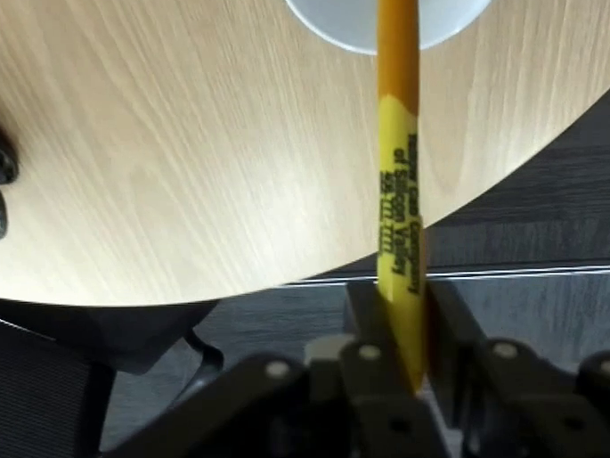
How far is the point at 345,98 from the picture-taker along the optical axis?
424 millimetres

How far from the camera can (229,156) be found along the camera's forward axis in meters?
0.466

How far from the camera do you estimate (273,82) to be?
1.374ft

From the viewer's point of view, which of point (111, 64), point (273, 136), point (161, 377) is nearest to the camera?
point (111, 64)

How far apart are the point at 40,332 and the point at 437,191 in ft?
2.968

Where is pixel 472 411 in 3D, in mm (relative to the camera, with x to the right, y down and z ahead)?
(33, 36, 130)

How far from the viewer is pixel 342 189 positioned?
1.580ft

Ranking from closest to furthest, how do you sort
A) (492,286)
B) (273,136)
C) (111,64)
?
(111,64) < (273,136) < (492,286)

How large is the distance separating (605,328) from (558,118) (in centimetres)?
162.7

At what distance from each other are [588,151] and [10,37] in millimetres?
1248

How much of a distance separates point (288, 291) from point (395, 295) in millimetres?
1620

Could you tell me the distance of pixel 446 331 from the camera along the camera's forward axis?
0.142m

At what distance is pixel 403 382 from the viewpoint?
0.118 meters

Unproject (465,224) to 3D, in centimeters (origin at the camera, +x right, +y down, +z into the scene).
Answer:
(38.0, -1.1, 157.4)

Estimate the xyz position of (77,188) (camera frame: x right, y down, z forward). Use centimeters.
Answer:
(-17.7, -3.1, 50.1)

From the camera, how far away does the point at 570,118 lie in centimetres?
42.4

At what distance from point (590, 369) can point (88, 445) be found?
46.28 inches

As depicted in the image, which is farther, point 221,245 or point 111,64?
point 221,245

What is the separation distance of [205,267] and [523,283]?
1.347 metres

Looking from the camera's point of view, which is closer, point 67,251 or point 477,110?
point 477,110

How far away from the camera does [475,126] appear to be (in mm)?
433

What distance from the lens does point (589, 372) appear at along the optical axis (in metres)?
0.121

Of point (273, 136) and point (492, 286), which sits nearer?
point (273, 136)
